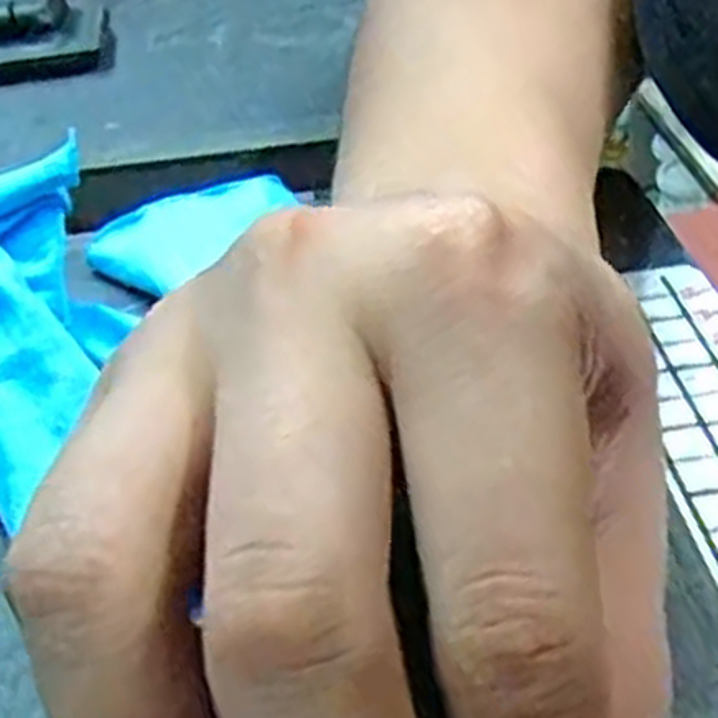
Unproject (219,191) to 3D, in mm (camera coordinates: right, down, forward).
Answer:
(-40, -48, 331)

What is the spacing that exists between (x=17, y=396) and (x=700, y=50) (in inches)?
8.14

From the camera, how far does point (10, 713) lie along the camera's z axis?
0.196 m

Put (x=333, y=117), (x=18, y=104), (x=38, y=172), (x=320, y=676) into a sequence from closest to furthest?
(x=320, y=676) → (x=38, y=172) → (x=333, y=117) → (x=18, y=104)

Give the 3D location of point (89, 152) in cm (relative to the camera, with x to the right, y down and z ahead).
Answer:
(-9.0, -6.9, 38.5)

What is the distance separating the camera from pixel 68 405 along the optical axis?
234 millimetres

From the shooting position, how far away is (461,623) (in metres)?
0.128

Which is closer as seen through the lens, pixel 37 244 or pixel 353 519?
pixel 353 519

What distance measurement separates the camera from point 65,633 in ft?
0.426

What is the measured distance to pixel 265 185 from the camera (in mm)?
338

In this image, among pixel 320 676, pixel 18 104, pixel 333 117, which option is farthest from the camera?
pixel 18 104

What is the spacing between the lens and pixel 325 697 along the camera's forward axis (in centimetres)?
11.6

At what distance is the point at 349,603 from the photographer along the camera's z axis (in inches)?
4.66

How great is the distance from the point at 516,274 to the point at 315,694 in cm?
5.5

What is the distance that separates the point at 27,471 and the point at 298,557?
4.73 inches

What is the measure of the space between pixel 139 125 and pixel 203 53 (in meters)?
0.076

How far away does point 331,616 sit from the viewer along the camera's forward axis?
0.117 metres

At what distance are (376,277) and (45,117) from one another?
320 mm

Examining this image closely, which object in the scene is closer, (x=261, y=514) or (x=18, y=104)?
(x=261, y=514)

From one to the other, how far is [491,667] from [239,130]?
294 millimetres

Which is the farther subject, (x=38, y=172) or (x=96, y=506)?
(x=38, y=172)

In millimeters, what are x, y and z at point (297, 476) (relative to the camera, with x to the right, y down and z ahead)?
(-7, 12, 125)

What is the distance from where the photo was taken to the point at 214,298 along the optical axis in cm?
15.0
